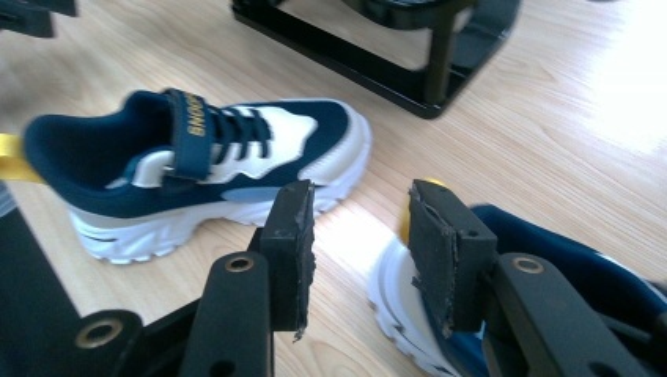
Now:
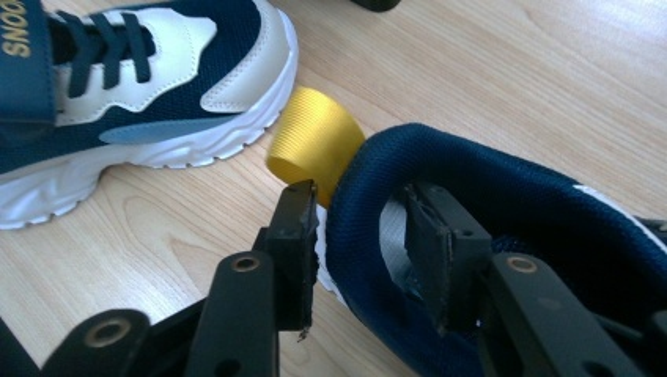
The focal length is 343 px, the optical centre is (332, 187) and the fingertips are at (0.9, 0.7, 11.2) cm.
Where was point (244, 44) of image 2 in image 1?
[334, 137]
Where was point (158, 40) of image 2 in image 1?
[272, 128]
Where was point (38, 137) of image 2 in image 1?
[184, 190]
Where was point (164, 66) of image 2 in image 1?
[277, 148]
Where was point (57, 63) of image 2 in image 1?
[214, 141]
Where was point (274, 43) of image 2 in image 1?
[356, 137]
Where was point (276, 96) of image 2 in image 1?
[350, 176]
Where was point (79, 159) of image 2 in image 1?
[193, 211]
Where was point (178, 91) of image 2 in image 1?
[286, 166]
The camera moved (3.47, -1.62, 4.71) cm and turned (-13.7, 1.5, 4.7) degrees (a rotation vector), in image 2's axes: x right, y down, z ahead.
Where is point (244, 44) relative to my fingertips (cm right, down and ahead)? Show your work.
In image 1: (334, 137)
Lens distortion: small
Corrected for the turn = (334, 137) rotated by (13.7, -1.5, -4.7) degrees = (317, 49)
Disparity in x = 317 − 244 = 73 px
Pixels from centre = 317 − 332 = -15 px
Depth = (focal length × move right − pixels from centre × move ahead) ÷ disparity = (343 × 3.47 − (-15) × 4.71) ÷ 73 = (1190.21 − (-70.65)) ÷ 73 = 1260.86 ÷ 73 = 17.3 cm
Right of the camera = (x − centre x) × depth ÷ focal length = (244 − 332) × 17.3 ÷ 343 = -4.4 cm
Down from the camera = (y − centre y) × depth ÷ focal length = (44 − 187) × 17.3 ÷ 343 = -7.2 cm
From the fingertips = (right, down, depth) − fingertips = (-4.4, -7.2, 17.3) − (0.9, 0.7, 11.2) = (-5.3, -7.9, 6.1) cm
Between the fingers? no
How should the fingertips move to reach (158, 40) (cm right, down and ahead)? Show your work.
In image 1: (272, 128)
Lens distortion: small
Corrected for the turn = (272, 128) rotated by (13.7, -1.5, -4.7) degrees = (249, 44)
Disparity in x = 249 − 158 = 91 px
Pixels from centre = 249 − 332 = -83 px
Depth = (focal length × move right − pixels from centre × move ahead) ÷ disparity = (343 × 3.47 − (-83) × 4.71) ÷ 91 = (1190.21 − (-390.93)) ÷ 91 = 1581.14 ÷ 91 = 17.4 cm
Right of the camera ≈ -9.0 cm
Down from the camera ≈ -7.6 cm
From the fingertips = (right, down, depth) − fingertips = (-9.0, -7.6, 17.4) − (0.9, 0.7, 11.2) = (-9.9, -8.3, 6.2) cm
Between the fingers? no
